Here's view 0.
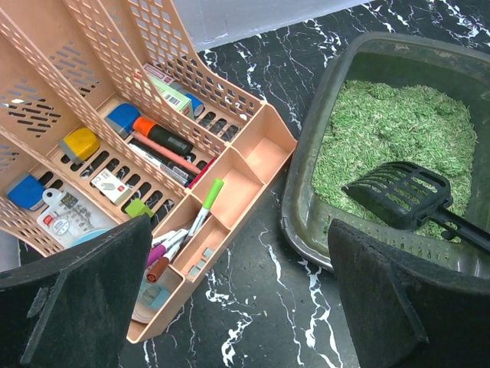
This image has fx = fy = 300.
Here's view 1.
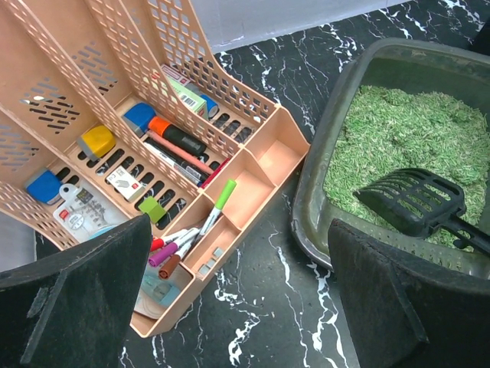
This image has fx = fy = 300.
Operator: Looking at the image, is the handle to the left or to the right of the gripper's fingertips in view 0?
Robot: right
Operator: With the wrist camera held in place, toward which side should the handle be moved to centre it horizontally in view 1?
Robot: left
